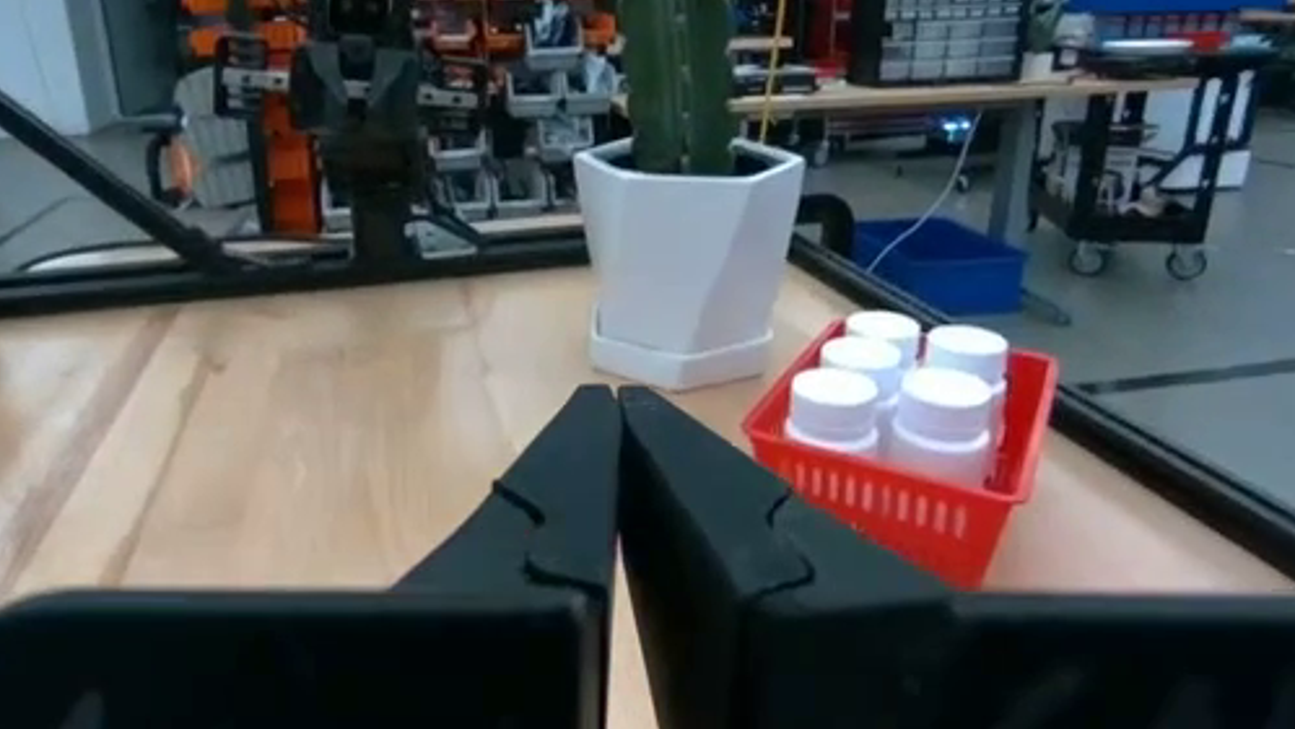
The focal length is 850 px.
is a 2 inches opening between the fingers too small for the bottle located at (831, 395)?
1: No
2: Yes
1
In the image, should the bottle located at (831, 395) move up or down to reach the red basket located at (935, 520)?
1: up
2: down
2
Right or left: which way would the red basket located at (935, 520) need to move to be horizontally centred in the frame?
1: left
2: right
1
